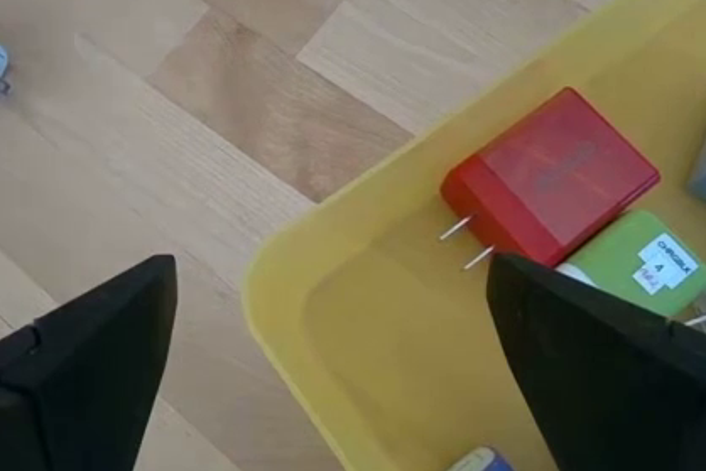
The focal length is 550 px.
How wide does the hand have to open to take the red charger located at (544,186), in inches? Tell me briefly. Answer: About 2.3 in across.
How far does the red charger located at (544,186) lie from the point of view of this shot, in inches? Tell me briefly. Answer: Its depth is about 7.2 in.
How far does the yellow tray lie from the point of view of this shot, in inches? Tell me briefly. Answer: It's 8.0 in away.
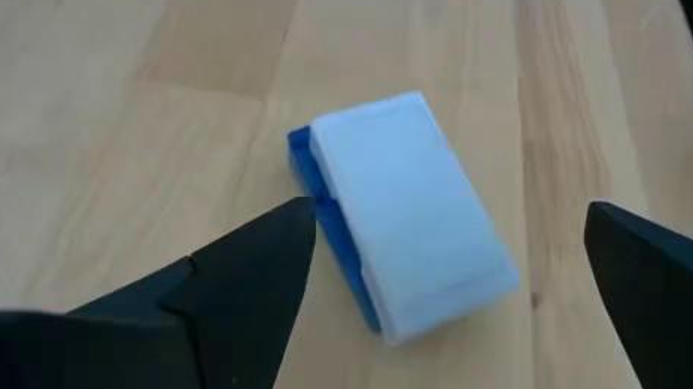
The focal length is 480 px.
How wide does the hand have to open to take the white-topped blue block, in inches? Tell me briefly. Answer: About 1.3 in across.
How far does the white-topped blue block lie from the point of view of this shot, in inches? Tell me briefly. Answer: Its depth is about 4.6 in.
